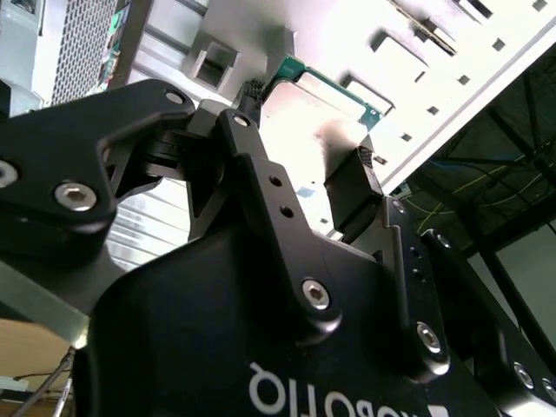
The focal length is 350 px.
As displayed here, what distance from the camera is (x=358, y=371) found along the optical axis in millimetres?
70

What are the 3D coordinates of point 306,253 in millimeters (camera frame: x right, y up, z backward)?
(7, -10, -76)

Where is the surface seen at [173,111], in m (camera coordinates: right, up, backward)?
(-0.030, 0.028, -0.101)

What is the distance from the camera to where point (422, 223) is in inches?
64.49

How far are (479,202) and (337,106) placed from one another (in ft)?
5.483

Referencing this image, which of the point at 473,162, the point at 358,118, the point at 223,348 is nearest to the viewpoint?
the point at 223,348

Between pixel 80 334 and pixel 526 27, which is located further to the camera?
pixel 526 27

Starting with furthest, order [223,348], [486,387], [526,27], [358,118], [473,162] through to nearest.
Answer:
[473,162] → [526,27] → [358,118] → [486,387] → [223,348]

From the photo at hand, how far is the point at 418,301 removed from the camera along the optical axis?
0.085 meters

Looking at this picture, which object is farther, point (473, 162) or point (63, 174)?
point (473, 162)

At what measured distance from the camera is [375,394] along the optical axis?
0.222 ft

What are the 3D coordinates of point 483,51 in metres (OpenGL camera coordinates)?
(0.202, 0.152, -0.331)

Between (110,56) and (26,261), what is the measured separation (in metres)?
0.292

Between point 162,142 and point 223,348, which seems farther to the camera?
point 162,142

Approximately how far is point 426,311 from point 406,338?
0.012 m

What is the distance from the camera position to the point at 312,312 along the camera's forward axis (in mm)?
65

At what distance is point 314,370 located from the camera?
65 millimetres

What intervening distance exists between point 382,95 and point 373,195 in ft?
0.827

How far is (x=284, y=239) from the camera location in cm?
7.6

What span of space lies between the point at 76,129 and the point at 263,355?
6.3cm

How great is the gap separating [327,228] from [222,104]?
39.0 cm

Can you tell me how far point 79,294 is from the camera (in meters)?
0.062

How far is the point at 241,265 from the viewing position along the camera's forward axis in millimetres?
76
